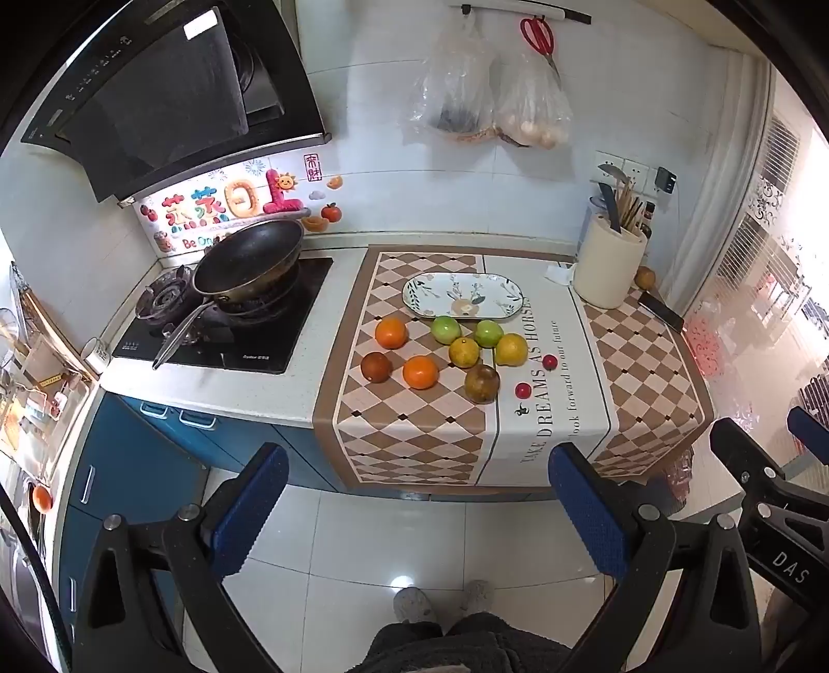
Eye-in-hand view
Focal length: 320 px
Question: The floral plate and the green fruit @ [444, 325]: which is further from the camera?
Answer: the floral plate

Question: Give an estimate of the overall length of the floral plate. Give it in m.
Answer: about 0.279 m

